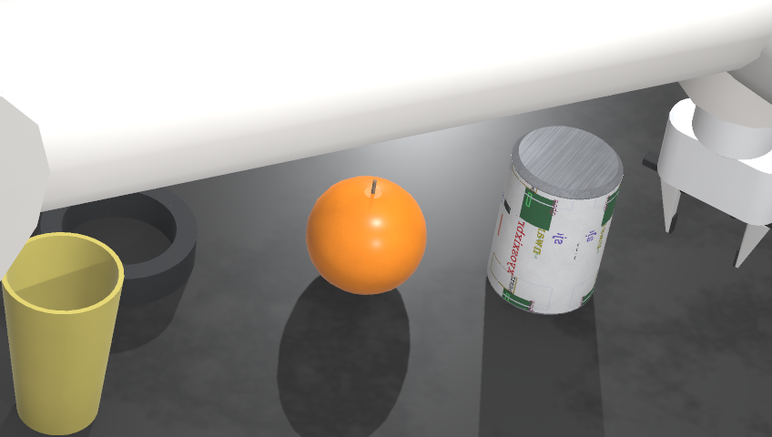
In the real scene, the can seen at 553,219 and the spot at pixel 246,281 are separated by 0.21 m, point to point.
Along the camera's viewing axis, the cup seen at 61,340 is 1.21 m out.
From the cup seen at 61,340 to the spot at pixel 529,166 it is 0.33 m.
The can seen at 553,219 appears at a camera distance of 1.35 m.
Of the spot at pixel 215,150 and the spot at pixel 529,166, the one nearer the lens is the spot at pixel 215,150.
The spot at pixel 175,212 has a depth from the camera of 1.41 m.
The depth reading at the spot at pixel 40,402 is 1.25 m.
